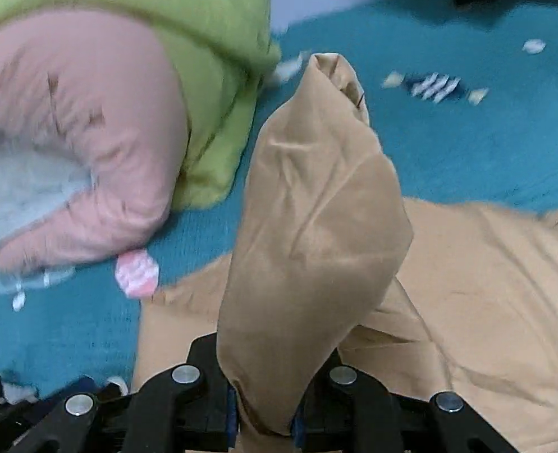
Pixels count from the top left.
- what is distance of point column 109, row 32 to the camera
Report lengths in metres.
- Around 0.339m.
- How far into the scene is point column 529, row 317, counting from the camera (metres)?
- Around 0.221m.
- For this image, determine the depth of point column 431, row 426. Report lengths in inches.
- Depth: 2.5in.
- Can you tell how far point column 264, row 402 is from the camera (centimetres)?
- Close to 7.7cm.
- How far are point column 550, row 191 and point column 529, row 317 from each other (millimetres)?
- That's roughly 172mm.
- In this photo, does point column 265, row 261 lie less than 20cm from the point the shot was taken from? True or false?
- True
